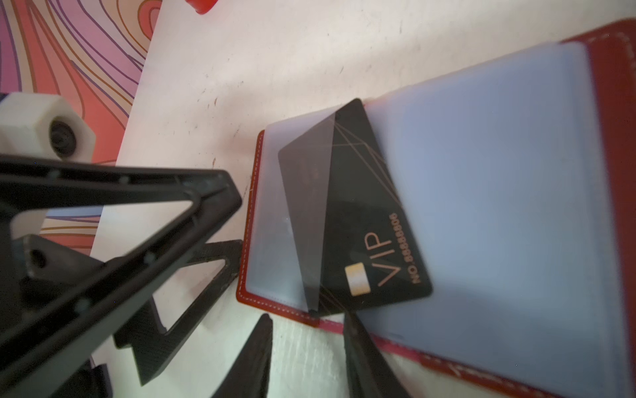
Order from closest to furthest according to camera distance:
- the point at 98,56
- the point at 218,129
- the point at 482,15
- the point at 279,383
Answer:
the point at 482,15 → the point at 279,383 → the point at 218,129 → the point at 98,56

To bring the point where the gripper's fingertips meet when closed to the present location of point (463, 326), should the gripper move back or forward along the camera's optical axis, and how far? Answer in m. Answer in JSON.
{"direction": "back", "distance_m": 0.020}

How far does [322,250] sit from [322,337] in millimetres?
39

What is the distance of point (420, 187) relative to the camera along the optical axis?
0.296 ft

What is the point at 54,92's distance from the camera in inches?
14.65

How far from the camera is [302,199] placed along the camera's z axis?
0.399 ft

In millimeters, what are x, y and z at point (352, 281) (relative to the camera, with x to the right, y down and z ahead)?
(20, 34, 97)

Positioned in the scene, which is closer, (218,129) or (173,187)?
(173,187)

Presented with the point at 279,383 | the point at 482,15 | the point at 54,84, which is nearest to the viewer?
the point at 482,15

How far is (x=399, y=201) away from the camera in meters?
0.093

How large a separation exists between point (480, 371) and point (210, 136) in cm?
23.1

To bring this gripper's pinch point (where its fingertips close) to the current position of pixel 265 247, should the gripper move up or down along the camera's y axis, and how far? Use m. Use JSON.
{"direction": "up", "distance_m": 0.024}

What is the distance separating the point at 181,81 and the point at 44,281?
27.2cm

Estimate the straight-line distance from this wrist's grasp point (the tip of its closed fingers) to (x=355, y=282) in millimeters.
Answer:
27

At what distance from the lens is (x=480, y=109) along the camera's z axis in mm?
84

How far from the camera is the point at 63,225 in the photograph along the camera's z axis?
382 millimetres

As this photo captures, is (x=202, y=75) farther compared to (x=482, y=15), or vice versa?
(x=202, y=75)

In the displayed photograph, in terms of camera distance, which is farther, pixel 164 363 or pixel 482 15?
pixel 164 363

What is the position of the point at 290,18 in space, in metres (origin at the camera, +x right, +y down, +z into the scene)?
(-0.013, -0.133, 0.176)

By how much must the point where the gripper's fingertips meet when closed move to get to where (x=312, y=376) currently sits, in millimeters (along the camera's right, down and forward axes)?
(2, 29, 12)

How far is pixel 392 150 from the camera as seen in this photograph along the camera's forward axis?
100 millimetres

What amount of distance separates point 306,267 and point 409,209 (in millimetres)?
55

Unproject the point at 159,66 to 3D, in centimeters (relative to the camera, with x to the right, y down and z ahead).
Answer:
(-24.3, -20.2, 36.5)

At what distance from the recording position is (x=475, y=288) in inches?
2.95

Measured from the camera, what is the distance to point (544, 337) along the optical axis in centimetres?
6.5

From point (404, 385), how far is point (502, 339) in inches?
1.51

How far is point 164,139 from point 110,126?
0.260 m
